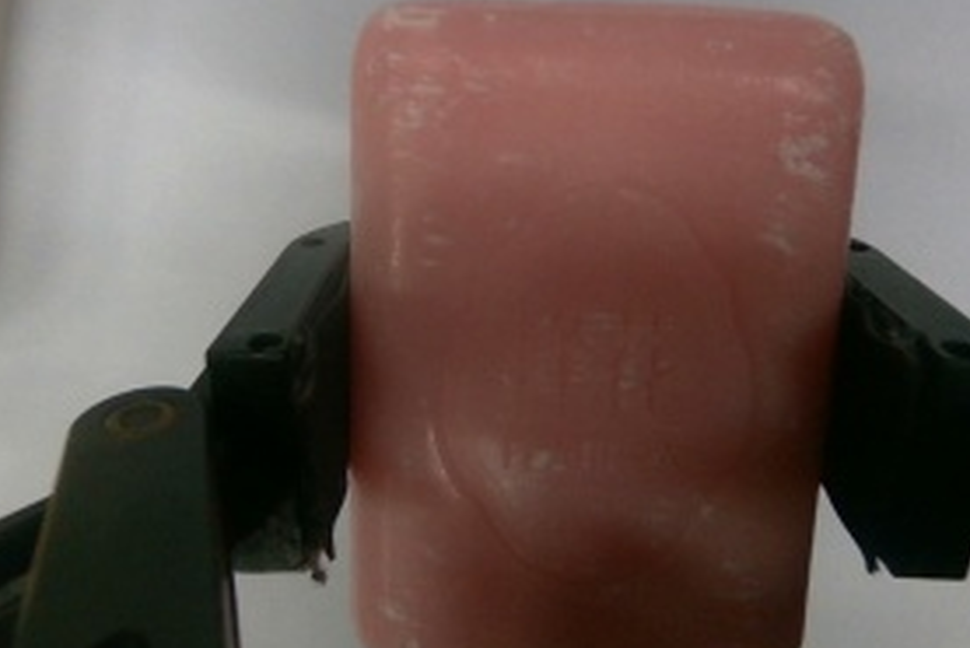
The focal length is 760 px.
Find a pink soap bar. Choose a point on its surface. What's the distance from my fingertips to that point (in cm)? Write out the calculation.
Where the fingertips would meet: pixel (556, 289), depth ≈ 11.2 cm
Pink soap bar: pixel (607, 148), depth ≈ 6.3 cm
Forward = object depth − fingertip depth = 6.3 − 11.2 = -4.9 cm
Right of the fingertips ≈ 0.0 cm
Down from the fingertips ≈ -1.4 cm
Total distance = √(forward² + right² + down²) = √((-4.9)² + 0.0² + (-1.4)²) = 5.1 cm
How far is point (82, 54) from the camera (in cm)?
15.6
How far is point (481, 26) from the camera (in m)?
0.065
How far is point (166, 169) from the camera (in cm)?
16.1
